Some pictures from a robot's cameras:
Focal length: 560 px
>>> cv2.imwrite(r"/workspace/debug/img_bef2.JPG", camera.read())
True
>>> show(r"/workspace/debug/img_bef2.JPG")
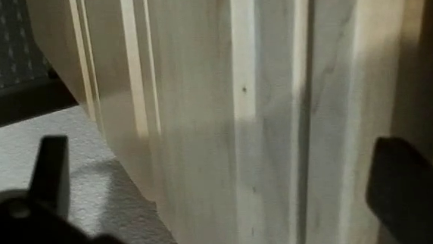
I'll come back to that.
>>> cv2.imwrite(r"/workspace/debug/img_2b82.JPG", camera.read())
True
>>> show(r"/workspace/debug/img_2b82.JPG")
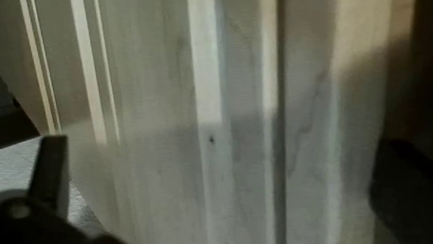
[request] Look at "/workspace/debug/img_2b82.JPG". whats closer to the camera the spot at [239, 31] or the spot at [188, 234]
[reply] the spot at [239, 31]
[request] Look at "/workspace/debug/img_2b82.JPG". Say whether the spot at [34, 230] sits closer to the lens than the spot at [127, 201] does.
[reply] yep
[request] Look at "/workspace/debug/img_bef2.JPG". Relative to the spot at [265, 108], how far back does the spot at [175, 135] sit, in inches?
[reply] approximately 4.3 inches
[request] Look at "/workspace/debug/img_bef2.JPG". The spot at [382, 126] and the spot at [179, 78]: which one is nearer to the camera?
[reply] the spot at [382, 126]
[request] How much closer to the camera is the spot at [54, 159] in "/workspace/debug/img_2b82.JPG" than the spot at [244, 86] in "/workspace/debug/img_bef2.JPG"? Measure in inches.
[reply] 4.5 inches
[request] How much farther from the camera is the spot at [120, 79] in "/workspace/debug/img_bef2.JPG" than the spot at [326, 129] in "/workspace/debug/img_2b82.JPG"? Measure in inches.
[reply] 9.6 inches
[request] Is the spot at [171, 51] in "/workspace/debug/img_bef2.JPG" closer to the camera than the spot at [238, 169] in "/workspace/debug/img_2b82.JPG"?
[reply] nope
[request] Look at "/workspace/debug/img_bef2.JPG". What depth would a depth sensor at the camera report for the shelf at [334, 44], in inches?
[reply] approximately 7.5 inches
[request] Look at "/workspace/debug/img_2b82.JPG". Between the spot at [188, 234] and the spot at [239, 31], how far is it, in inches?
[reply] approximately 5.3 inches
